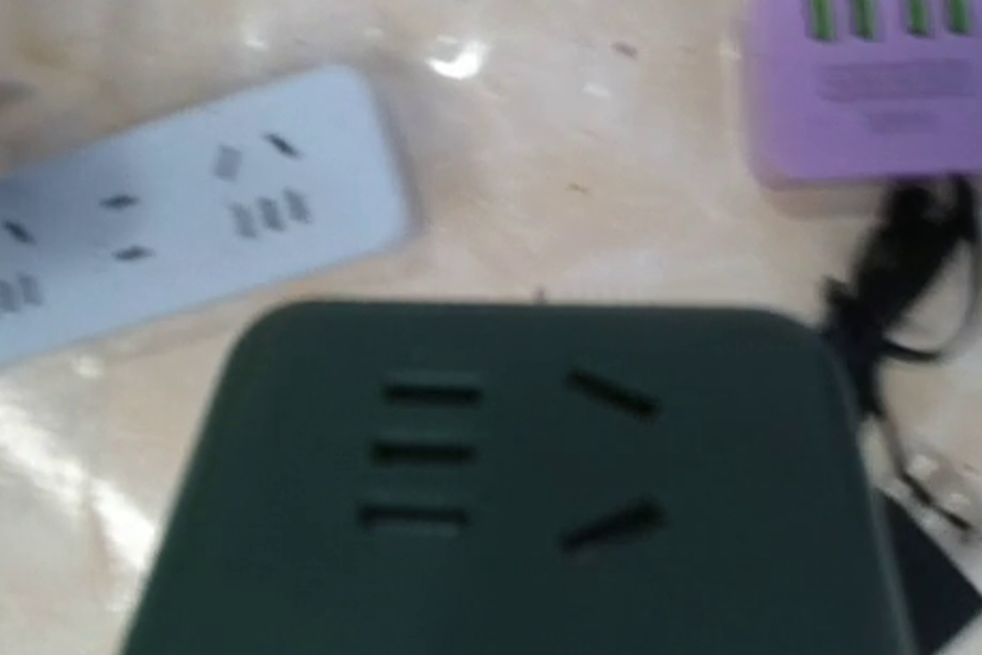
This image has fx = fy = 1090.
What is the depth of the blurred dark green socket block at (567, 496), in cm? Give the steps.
Physical span: about 5.1 cm
Edge pixels: (178, 496), (873, 496)
Apparent span = 873 - 178 = 695 px
Depth = focal length * physical span / apparent span = 1090 * 5.1 / 695 = 8.0 cm
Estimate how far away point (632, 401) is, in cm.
8.5
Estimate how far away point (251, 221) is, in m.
0.245
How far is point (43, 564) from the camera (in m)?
0.272
